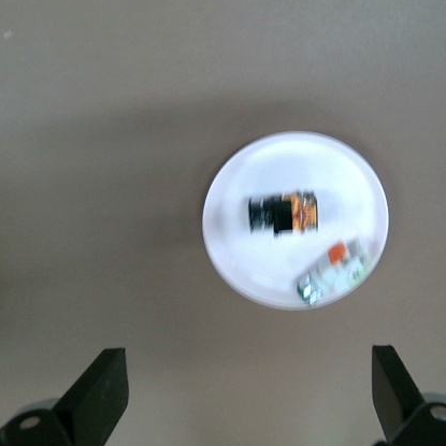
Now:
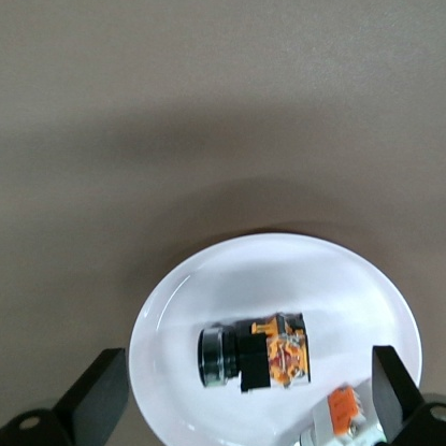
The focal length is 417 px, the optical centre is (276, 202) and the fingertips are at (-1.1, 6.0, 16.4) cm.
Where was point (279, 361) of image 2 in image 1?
[299, 216]
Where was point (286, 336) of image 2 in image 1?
[303, 200]
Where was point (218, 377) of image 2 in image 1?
[261, 226]
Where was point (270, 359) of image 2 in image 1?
[293, 214]
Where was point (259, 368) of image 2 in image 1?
[286, 219]
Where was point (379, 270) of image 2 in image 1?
[364, 161]
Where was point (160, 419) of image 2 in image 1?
[221, 260]
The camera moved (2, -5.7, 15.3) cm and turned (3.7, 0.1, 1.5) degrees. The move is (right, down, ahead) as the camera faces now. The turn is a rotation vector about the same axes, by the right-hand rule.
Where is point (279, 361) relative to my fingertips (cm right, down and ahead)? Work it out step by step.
In image 1: (299, 216)
Lens distortion: small
With the camera's turn undone = (299, 216) rotated by (-3.7, -0.1, -1.5) degrees = (299, 242)
Shift in y = 242 - 361 = -119 px
Pixels from centre = 242 - 202 = 40 px
Depth = (focal length · move down - pixels from centre · move ahead) / shift = (417 · (-5.7) - 40 · 15.3) / (-119) = (-2376.9 - 612) / (-119) = -2988.9 / (-119) = 25.1 cm
Right of the camera = (x - centre x) · depth / focal length = (279 - 276) · 25.1 / 417 = 0.2 cm
Down from the camera = (y - centre y) · depth / focal length = (361 - 202) · 25.1 / 417 = 9.6 cm
From the fingertips = (right, down, depth) - fingertips = (0.2, 9.6, 25.1) - (-1.1, 6.0, 16.4) = (1.3, 3.6, 8.7) cm
Between the fingers? no
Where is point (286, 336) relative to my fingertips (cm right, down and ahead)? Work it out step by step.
In image 1: (303, 200)
Lens distortion: small
With the camera's turn undone = (303, 200) rotated by (-3.7, -0.1, -1.5) degrees = (303, 226)
Shift in y = 226 - 336 = -110 px
Pixels from centre = 226 - 202 = 24 px
Depth = (focal length · move down - pixels from centre · move ahead) / shift = (417 · (-5.7) - 24 · 15.3) / (-110) = (-2376.9 - 367.2) / (-110) = -2744.1 / (-110) = 24.9 cm
Right of the camera = (x - centre x) · depth / focal length = (286 - 276) · 24.9 / 417 = 0.6 cm
Down from the camera = (y - centre y) · depth / focal length = (336 - 202) · 24.9 / 417 = 8.0 cm
From the fingertips = (right, down, depth) - fingertips = (0.6, 8.0, 24.9) - (-1.1, 6.0, 16.4) = (1.7, 2.0, 8.5) cm
Between the fingers? no
